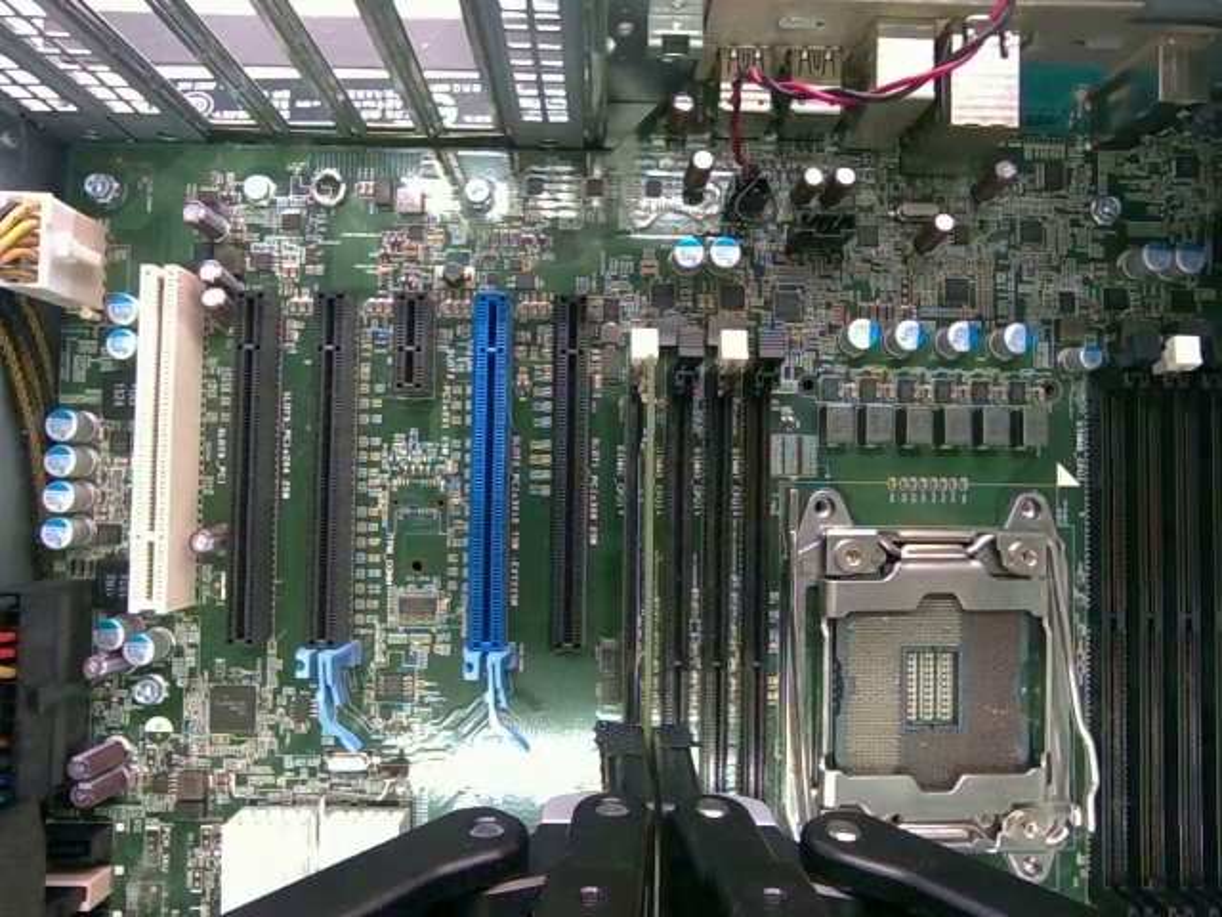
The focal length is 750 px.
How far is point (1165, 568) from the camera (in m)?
0.203
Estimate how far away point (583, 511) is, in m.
0.201
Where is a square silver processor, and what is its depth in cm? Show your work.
Location: (951, 734)
Endpoints: (783, 682), (1077, 687)
Apparent span = sqrt((1077 - 783)**2 + (687 - 682)**2) = 294 px
Actual span ~ 7.9 cm
Distance from the camera = focal length * actual span / apparent span = 750 * 7.9 / 294 = 20.2 cm
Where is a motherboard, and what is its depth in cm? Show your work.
Location: (493, 459)
Endpoints: (46, 532), (1087, 518)
Apparent span = sqrt((1087 - 46)**2 + (532 - 518)**2) = 1041 px
Actual span ~ 27.6 cm
Distance from the camera = focal length * actual span / apparent span = 750 * 27.6 / 1041 = 19.9 cm
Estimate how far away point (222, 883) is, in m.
0.187
